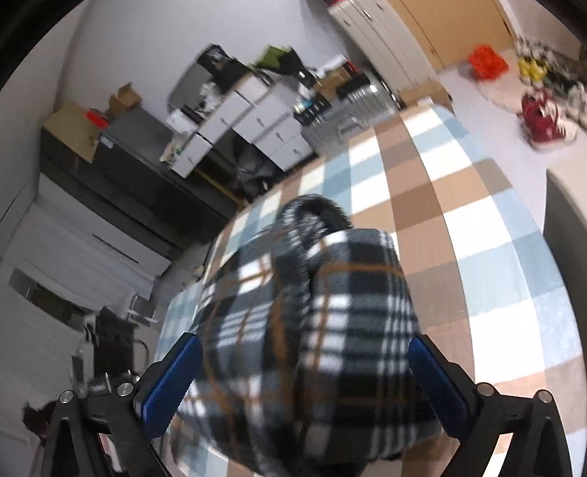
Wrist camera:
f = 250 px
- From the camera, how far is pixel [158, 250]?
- about 241 cm
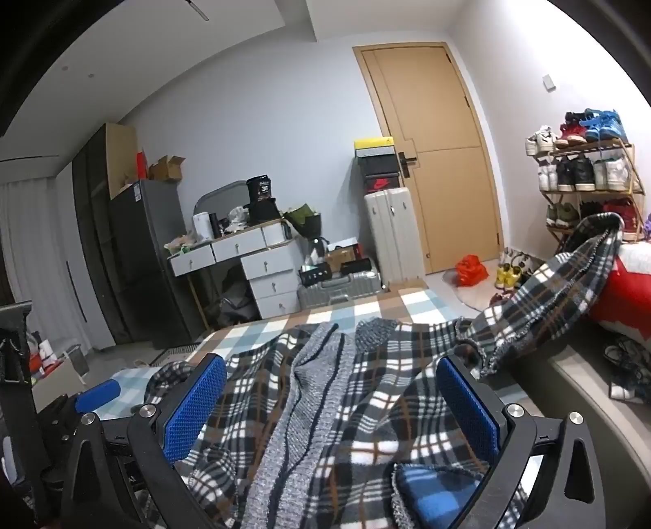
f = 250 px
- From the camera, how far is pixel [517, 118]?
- about 111 cm
